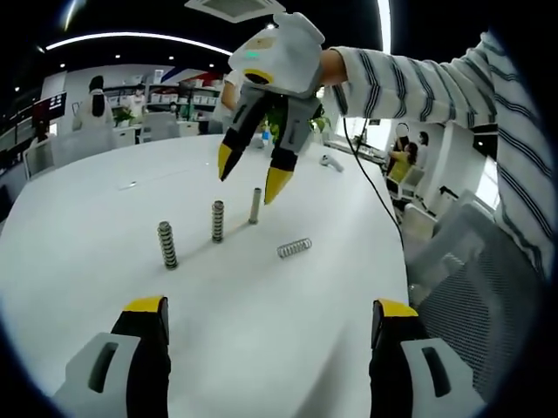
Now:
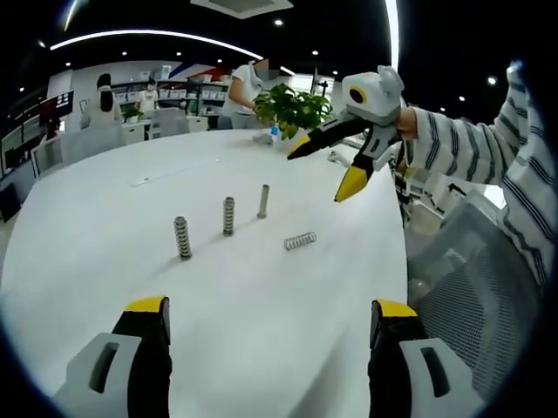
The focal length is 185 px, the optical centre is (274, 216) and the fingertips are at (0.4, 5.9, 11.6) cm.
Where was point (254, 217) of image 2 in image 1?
[245, 223]
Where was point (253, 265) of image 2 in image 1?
[245, 274]
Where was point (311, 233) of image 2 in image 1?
[306, 240]
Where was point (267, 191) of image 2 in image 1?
[258, 195]
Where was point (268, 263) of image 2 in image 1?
[262, 271]
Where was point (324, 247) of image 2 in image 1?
[319, 254]
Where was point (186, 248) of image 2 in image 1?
[171, 256]
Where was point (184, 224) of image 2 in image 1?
[169, 230]
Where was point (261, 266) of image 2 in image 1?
[254, 275]
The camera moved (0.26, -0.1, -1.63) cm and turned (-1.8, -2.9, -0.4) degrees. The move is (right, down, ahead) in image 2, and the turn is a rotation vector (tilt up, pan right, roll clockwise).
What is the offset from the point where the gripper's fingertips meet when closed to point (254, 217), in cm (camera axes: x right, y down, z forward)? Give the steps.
In image 1: (245, 223)
Lens distortion: small
Without the rotation = (245, 223) rotated by (1.8, 2.9, 0.4) degrees = (255, 217)
Disparity in x = 255 − 254 = 1 px, too small to triangulate
Depth by eye ≈ 31.9 cm
Right of the camera = (x − centre x) × depth / focal length = (254 − 274) × 31.9 / 185 = -3.4 cm
Down from the camera = (y − centre y) × depth / focal length = (217 − 216) × 31.9 / 185 = 0.2 cm
From the fingertips = (right, down, depth) − fingertips = (-3.4, 0.2, 31.9) − (0.4, 5.9, 11.6) = (-3.8, -5.7, 20.3) cm
Between the fingers? no
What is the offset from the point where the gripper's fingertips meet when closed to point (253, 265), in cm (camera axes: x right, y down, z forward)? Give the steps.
In image 1: (245, 274)
Lens distortion: small
Without the rotation = (245, 274) rotated by (1.8, 2.9, 0.4) degrees = (254, 267)
Disparity in y = 267 − 265 = 2 px, too small to triangulate
Depth by eye ≈ 22.6 cm
Right of the camera ≈ -2.7 cm
Down from the camera ≈ 6.1 cm
From the fingertips = (right, down, depth) − fingertips = (-2.7, 6.1, 22.6) − (0.4, 5.9, 11.6) = (-3.1, 0.2, 11.0) cm
Between the fingers? no
